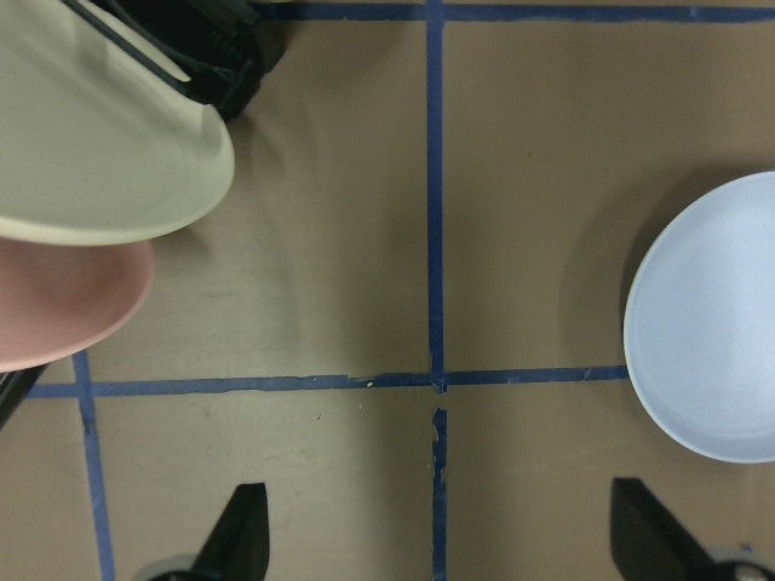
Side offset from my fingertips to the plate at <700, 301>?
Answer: 20.0 cm right
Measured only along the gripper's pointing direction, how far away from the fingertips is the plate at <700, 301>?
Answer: 23.4 cm
